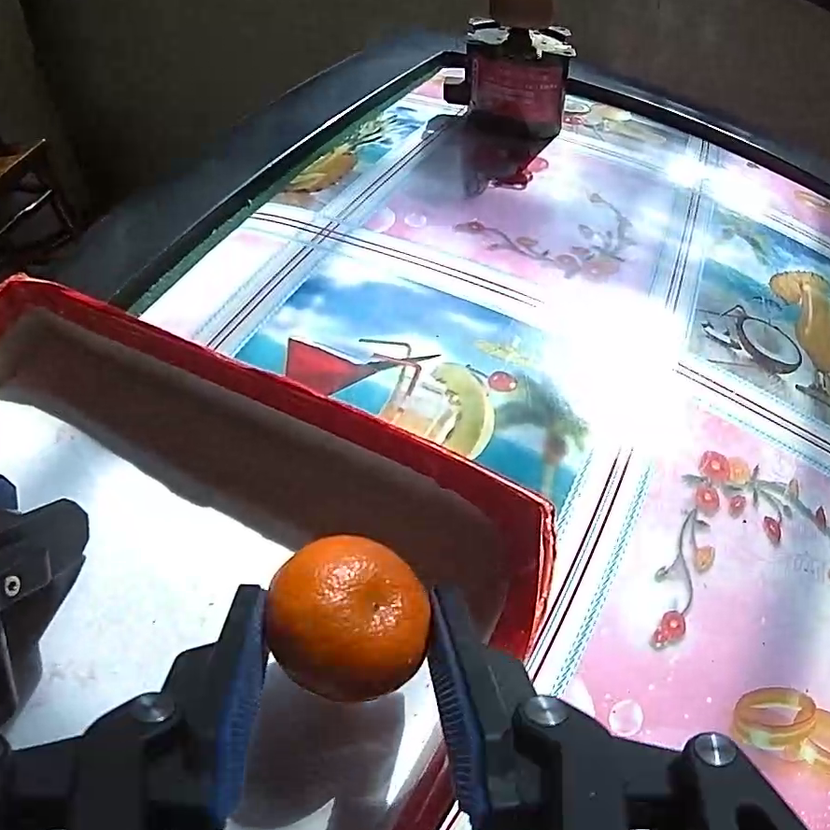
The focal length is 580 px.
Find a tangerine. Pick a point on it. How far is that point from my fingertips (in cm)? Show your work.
Where the fingertips would meet: at (348, 617), depth ≈ 12.9 cm
Tangerine: at (347, 609), depth ≈ 10.6 cm
Forward = object depth − fingertip depth = 10.6 − 12.9 = -2.3 cm
Right of the fingertips ≈ 0.0 cm
Down from the fingertips ≈ -0.8 cm
Distance = √(forward² + right² + down²) = √((-2.3)² + 0.0² + (-0.8)²) = 2.4 cm
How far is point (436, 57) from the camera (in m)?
0.337
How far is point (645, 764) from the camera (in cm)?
6.8
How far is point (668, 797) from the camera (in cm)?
6.2
